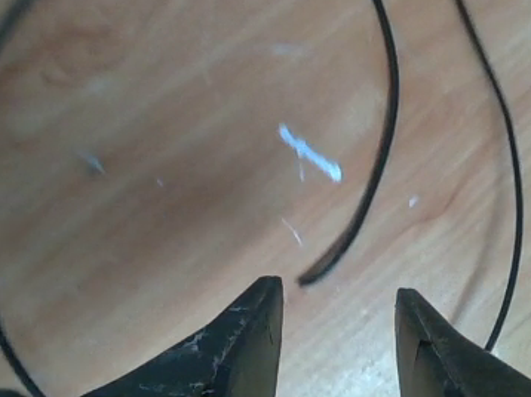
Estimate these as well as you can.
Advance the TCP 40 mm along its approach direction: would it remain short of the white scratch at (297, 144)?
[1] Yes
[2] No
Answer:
1
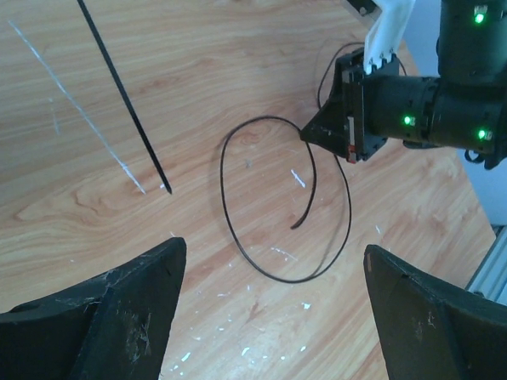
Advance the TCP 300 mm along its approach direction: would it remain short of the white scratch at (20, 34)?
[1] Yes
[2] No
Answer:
2
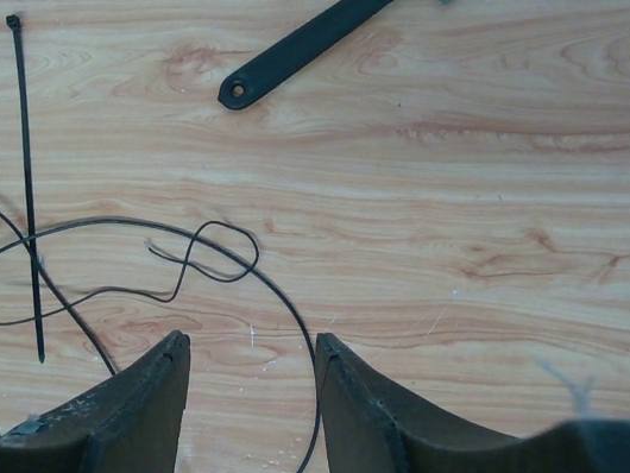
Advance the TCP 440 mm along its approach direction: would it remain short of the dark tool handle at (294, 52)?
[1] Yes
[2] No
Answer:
2
